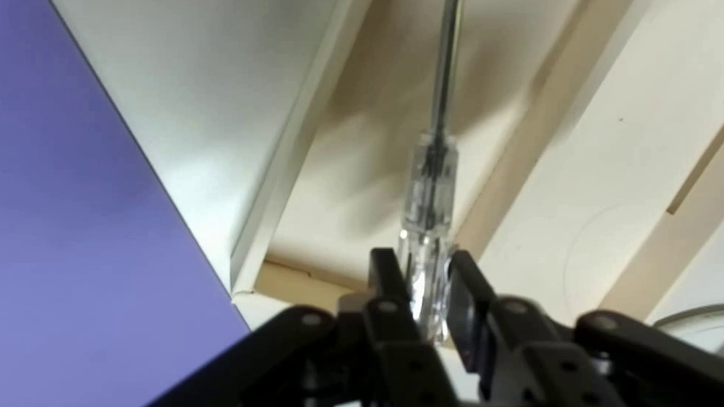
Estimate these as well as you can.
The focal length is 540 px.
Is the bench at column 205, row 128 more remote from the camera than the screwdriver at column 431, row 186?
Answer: Yes.
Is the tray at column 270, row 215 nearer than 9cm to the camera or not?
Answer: No.
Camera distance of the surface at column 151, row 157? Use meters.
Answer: About 0.187m.
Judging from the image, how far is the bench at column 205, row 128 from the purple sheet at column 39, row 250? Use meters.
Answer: About 0.078m.
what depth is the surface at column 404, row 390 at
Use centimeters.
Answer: About 9.0cm.
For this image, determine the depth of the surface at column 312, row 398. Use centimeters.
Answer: About 11.9cm.
